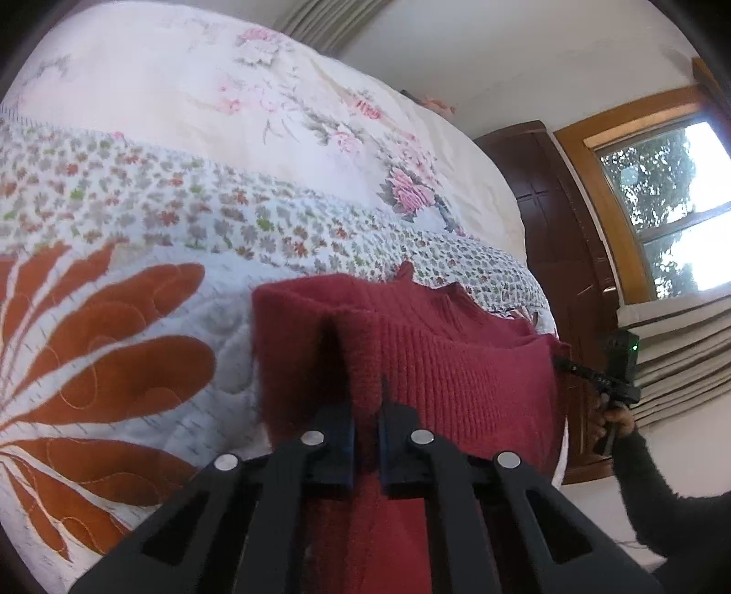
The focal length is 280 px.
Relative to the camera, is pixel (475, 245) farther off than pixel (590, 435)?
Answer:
no
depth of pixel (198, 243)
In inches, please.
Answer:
about 5.7 inches
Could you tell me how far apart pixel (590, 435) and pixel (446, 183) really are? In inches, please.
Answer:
about 47.8 inches
